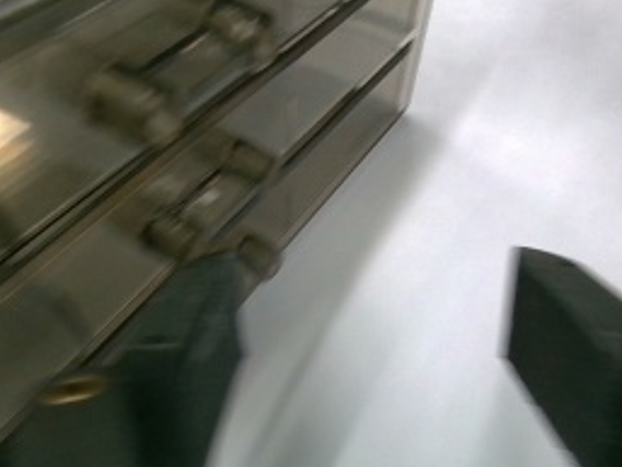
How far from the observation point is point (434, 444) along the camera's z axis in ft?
0.449

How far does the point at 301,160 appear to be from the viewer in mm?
157

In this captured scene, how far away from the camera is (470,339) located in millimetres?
157

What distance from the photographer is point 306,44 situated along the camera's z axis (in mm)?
129

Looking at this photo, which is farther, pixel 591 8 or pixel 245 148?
pixel 591 8

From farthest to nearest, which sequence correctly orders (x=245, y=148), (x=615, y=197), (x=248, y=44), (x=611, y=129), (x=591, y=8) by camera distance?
1. (x=591, y=8)
2. (x=611, y=129)
3. (x=615, y=197)
4. (x=245, y=148)
5. (x=248, y=44)

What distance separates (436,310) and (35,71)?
0.126 metres

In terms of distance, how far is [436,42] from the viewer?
0.252 meters

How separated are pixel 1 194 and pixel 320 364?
97 mm

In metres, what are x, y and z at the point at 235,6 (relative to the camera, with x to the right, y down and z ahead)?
(-0.013, -0.041, 0.096)

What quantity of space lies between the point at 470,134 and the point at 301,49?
10.9 cm

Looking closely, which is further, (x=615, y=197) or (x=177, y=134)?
(x=615, y=197)

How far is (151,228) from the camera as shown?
10.5cm

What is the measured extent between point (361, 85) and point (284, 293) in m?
0.071

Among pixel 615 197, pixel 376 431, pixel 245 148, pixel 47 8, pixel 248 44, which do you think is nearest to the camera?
pixel 47 8

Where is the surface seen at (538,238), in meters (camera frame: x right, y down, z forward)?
(0.080, 0.002, 0.183)

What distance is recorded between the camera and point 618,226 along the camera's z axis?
0.189m

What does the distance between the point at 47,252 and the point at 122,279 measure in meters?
0.021

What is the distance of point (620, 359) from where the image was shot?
6.3 cm

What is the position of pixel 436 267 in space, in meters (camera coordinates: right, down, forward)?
(0.042, 0.011, 0.172)

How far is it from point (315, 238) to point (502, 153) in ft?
0.288

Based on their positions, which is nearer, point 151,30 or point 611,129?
point 151,30

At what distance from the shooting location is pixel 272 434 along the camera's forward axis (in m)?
0.136
